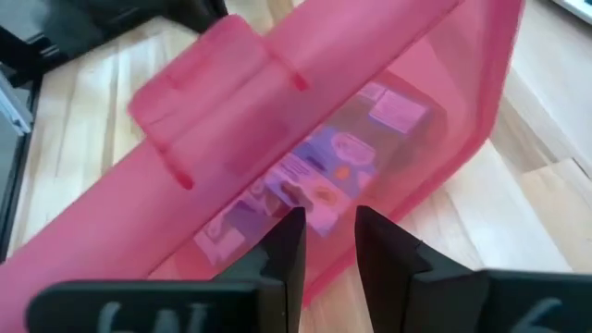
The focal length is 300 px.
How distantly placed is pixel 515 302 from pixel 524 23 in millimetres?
314

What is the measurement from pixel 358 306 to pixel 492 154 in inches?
5.90

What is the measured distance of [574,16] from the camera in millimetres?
246

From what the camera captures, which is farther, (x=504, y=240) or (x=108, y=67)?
(x=108, y=67)

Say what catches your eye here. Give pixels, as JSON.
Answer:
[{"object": "raised lid", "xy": [217, 88]}]

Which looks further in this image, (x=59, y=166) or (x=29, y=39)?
(x=29, y=39)

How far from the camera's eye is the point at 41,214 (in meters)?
0.34

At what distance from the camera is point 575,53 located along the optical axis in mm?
234

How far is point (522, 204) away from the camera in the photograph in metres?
0.20

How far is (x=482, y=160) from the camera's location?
0.22 m

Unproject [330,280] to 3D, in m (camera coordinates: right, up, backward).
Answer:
(0.023, -0.082, -0.217)

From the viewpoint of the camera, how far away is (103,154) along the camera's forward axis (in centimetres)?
34.8

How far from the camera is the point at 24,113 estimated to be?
419mm

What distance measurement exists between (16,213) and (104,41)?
265 millimetres

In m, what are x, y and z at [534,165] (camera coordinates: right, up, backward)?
(0.167, 0.002, -0.211)

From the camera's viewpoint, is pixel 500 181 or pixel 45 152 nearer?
pixel 500 181

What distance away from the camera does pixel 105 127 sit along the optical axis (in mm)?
366

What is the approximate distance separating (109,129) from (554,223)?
1.442 feet
